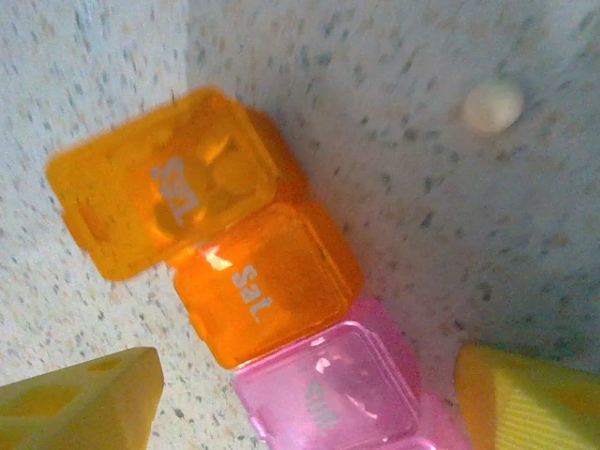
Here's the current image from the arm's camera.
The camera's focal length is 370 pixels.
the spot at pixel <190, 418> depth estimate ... 128 millimetres.
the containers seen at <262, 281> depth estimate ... 82 millimetres.
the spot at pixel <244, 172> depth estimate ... 78 millimetres.
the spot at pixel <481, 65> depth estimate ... 81 millimetres.
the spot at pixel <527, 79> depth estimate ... 78 millimetres.
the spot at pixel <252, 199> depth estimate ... 77 millimetres.
